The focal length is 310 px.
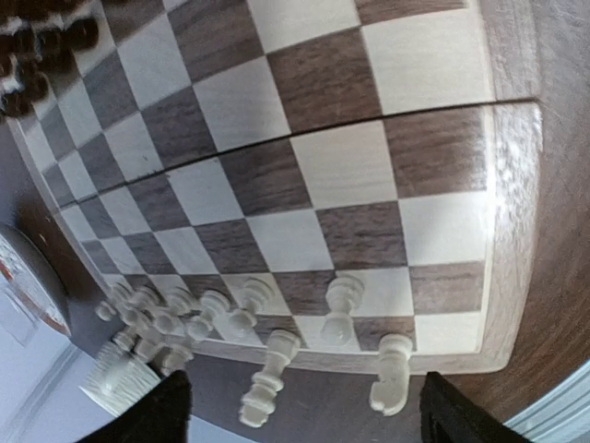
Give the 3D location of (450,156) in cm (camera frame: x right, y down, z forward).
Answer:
(4.5, -2.3, 8.7)

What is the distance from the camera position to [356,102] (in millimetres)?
87

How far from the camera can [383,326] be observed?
5.53 inches

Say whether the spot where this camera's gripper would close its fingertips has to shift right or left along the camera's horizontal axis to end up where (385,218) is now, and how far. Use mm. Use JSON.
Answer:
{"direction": "right", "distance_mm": 28}

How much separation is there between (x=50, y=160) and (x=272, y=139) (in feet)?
0.517

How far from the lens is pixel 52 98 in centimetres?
12.0

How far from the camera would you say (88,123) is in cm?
12.2

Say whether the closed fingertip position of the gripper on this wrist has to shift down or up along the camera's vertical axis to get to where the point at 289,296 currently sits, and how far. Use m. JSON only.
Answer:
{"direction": "up", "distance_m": 0.021}

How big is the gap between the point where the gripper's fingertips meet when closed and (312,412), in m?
0.237

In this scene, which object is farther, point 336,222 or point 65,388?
point 65,388

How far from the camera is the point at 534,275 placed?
126mm

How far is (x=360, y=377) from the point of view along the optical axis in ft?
0.717

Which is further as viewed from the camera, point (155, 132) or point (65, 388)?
point (65, 388)

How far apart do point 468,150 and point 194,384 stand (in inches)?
15.42

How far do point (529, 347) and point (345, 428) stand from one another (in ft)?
0.741

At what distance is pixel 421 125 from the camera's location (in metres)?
0.085

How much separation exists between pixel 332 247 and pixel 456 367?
0.337 feet

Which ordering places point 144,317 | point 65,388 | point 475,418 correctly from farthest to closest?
point 65,388 → point 144,317 → point 475,418

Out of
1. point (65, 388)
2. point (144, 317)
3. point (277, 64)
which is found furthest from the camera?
point (65, 388)

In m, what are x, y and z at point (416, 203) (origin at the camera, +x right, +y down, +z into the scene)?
(0.038, -0.009, 0.100)

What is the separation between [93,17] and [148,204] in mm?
94

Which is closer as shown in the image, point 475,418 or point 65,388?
point 475,418

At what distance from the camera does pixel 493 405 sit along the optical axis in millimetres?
201

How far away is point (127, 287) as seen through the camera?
19.9 cm

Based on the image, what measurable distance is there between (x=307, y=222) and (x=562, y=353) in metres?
0.197

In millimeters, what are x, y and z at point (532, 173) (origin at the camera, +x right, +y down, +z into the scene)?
(73, -19, 80)

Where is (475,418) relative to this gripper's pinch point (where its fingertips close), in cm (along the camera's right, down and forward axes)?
(4.2, -0.5, -3.2)
